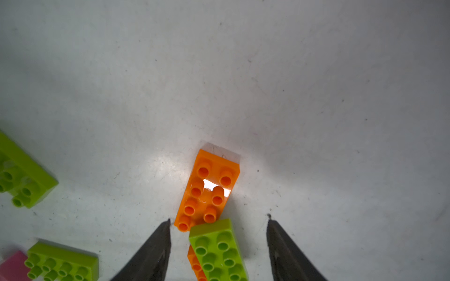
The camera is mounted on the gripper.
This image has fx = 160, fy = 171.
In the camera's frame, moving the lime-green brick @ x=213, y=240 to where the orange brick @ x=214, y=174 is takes 0.001 metres to the right, 0.045 metres up and 0.002 metres back.
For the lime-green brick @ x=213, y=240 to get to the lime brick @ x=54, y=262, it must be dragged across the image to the left.
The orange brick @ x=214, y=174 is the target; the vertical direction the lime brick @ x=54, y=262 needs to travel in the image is up.
